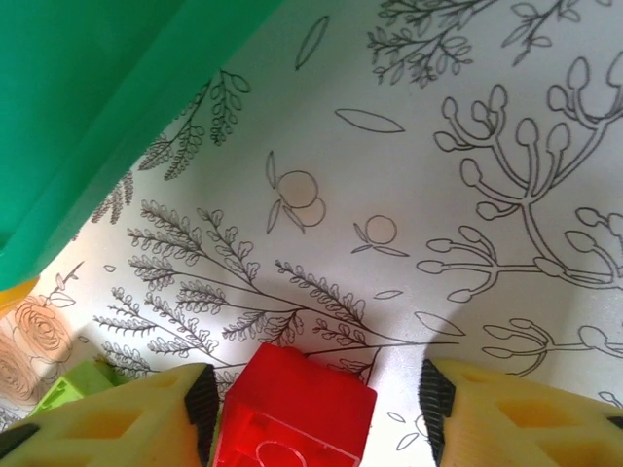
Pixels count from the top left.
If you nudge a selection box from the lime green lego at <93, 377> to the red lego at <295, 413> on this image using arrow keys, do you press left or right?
right
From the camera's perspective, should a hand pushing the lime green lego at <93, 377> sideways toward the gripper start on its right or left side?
left
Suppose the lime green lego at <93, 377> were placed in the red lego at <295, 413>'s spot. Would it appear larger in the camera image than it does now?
yes
